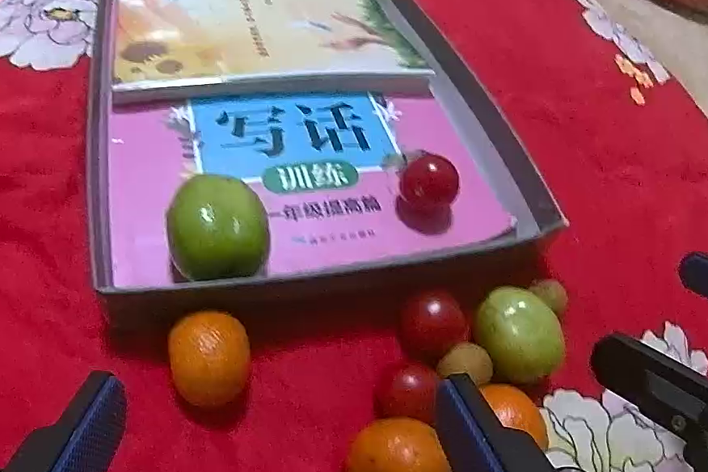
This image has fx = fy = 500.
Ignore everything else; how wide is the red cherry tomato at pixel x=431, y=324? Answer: Approx. 3.1 centimeters
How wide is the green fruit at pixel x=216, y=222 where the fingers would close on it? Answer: Approx. 4.1 centimeters
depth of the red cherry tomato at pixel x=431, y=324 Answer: Approx. 21.2 centimeters
